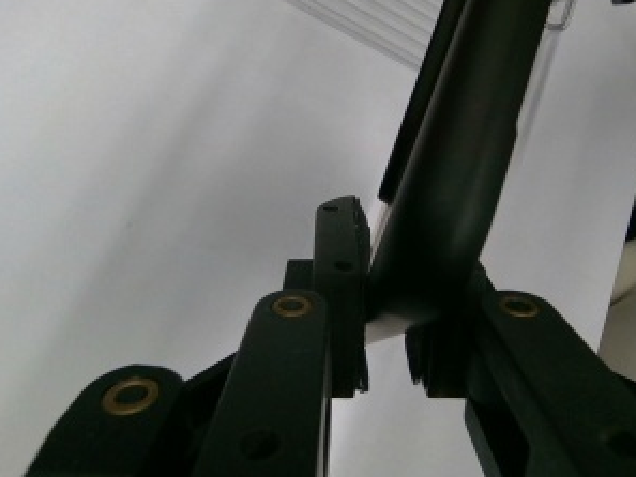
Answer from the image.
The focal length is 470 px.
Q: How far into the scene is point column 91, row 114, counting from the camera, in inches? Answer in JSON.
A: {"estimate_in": 9.1}
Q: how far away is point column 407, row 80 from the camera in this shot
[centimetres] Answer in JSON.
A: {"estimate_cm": 27.5}
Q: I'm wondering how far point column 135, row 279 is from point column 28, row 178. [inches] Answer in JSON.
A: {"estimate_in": 2.6}
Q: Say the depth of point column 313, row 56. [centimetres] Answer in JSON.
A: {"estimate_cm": 26.4}
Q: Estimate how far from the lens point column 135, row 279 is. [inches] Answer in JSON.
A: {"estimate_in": 8.7}
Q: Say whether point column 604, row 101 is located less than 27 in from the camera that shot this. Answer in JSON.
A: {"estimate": true}
